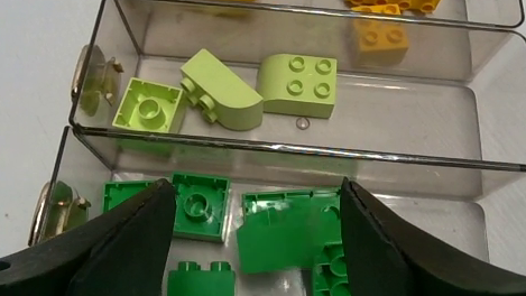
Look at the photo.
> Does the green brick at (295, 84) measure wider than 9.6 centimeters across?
nope
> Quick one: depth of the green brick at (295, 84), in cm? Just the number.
26.2
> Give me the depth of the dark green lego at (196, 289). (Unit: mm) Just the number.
206
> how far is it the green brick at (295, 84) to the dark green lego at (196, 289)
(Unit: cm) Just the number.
12.7
